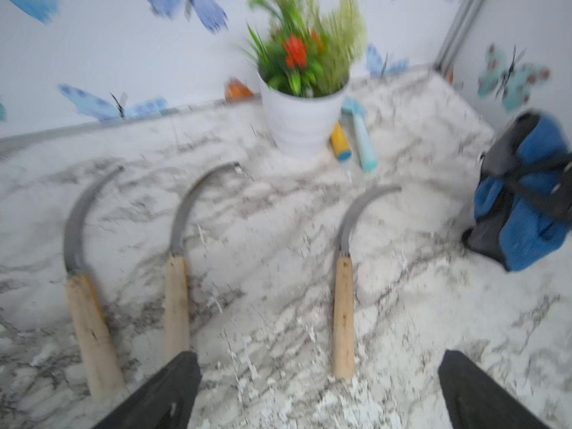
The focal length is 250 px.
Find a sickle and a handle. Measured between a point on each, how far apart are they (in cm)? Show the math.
Sickle: at (344, 313), depth ≈ 28.3 cm
Handle: at (105, 380), depth ≈ 23.0 cm
Offset in the image plane ≈ 23.4 cm
Depth offset = 28.3 - 23.0 = 5.3 cm
Straight-line distance = sqrt(offset in the image plane^2 + depth offset^2) = sqrt(23.4^2 + 5.3^2) = 24.0 cm
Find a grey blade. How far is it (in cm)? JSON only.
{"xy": [76, 217], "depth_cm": 32.0}
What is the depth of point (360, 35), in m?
0.297
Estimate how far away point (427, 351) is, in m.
0.292
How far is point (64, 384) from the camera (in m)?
0.239
